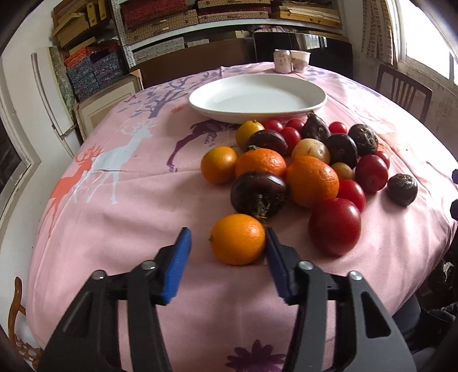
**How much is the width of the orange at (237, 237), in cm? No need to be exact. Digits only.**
4

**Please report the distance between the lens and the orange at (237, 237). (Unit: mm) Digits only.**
106

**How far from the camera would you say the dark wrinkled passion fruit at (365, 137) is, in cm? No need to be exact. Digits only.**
14

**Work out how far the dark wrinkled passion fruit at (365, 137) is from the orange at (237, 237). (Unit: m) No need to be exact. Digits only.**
0.17

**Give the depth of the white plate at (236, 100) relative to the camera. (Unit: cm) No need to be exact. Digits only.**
33

